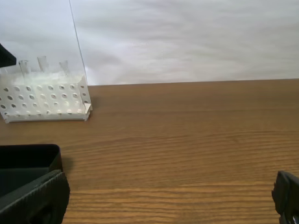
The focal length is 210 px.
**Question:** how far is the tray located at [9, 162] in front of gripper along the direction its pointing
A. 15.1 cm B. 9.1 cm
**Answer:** A

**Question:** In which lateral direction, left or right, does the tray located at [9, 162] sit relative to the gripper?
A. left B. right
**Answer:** A

